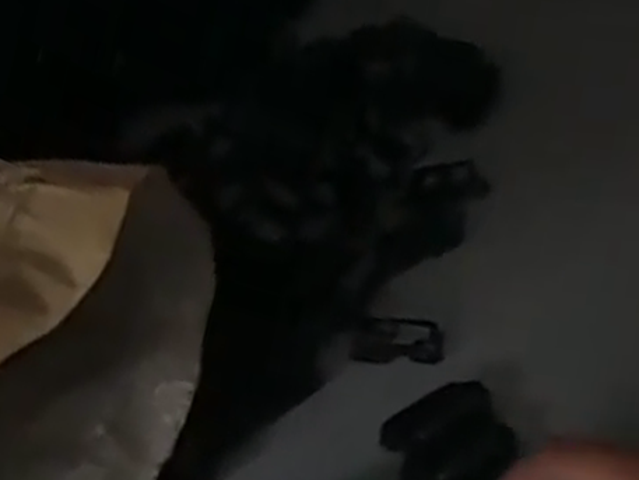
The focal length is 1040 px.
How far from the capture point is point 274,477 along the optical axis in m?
0.422

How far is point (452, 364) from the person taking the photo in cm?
45.3

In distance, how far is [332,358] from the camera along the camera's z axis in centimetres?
47.1

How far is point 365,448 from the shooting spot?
1.389 feet

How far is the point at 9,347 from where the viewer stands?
1.034 ft

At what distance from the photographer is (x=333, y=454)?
0.425 m

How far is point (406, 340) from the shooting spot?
18.53 inches

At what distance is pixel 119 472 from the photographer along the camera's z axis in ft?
1.348
